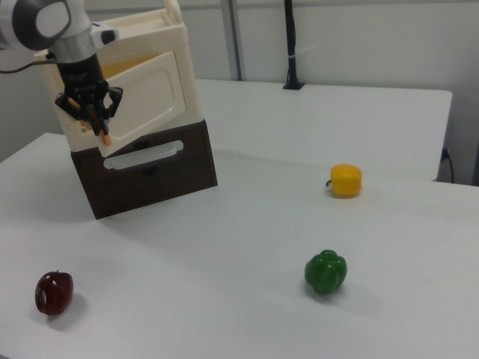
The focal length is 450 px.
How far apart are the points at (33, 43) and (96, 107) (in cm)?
22.0
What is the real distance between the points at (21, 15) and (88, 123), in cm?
30.0
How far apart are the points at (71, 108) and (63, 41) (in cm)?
16.3
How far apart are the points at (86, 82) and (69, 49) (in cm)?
7.2
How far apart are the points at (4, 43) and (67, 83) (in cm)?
15.3
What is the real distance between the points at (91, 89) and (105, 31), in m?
0.116
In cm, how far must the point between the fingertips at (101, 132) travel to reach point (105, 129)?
2.2
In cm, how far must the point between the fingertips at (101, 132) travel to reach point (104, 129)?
2.2
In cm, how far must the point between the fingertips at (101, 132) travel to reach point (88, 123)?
3.5
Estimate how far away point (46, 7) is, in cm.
69.9
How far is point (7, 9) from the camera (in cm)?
67.8
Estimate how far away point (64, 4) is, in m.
0.734
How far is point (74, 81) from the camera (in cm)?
85.3
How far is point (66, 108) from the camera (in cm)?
91.6
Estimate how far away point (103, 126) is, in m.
0.951
